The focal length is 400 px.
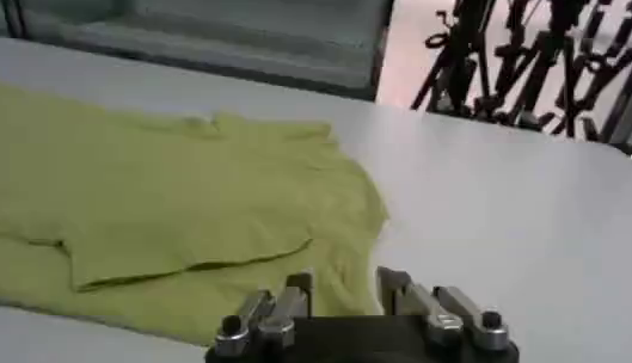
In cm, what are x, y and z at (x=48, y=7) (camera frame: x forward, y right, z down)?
(116.7, -74.8, -48.5)

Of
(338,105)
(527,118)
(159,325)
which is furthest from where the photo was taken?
(527,118)

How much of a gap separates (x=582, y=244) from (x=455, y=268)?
0.154 meters

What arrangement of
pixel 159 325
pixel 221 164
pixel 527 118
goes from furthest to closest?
1. pixel 527 118
2. pixel 221 164
3. pixel 159 325

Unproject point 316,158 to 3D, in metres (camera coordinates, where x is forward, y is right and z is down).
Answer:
(0.458, 0.001, -0.026)

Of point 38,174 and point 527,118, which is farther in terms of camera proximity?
point 527,118

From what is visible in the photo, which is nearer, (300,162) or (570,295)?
(570,295)

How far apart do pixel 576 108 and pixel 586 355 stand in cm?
122.3

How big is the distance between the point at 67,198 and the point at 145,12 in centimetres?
137.7

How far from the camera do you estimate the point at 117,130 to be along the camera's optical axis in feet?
1.546

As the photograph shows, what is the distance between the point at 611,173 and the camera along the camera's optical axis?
0.536m

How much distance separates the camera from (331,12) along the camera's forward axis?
1389 mm

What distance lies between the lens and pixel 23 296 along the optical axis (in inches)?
9.72

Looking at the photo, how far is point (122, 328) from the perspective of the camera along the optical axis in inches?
9.23

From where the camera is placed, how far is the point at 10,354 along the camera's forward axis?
214 mm

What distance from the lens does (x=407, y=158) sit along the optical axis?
49.4 centimetres

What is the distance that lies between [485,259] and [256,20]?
52.51 inches

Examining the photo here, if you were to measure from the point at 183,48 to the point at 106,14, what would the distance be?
43.3 cm

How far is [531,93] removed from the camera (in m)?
1.190

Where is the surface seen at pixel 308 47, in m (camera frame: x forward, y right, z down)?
(1.323, -0.021, -0.440)

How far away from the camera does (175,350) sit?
0.736 feet

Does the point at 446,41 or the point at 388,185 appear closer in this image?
the point at 388,185

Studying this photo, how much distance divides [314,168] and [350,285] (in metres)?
0.182
